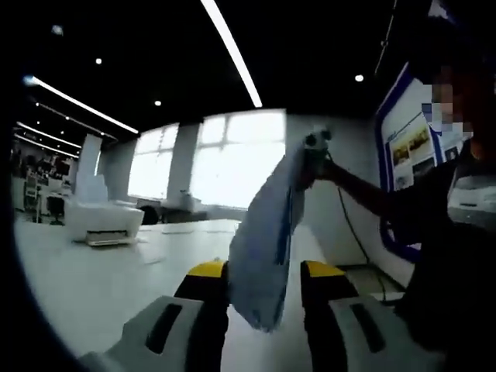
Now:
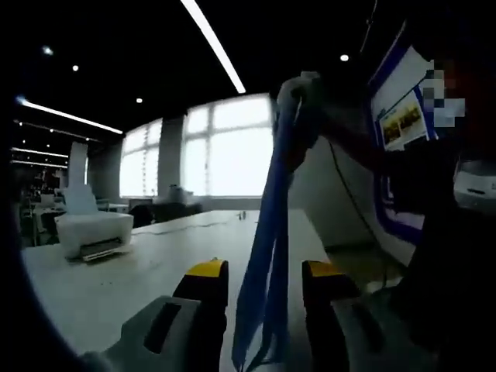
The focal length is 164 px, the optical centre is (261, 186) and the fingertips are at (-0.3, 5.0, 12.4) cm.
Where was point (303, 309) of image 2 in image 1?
[301, 310]
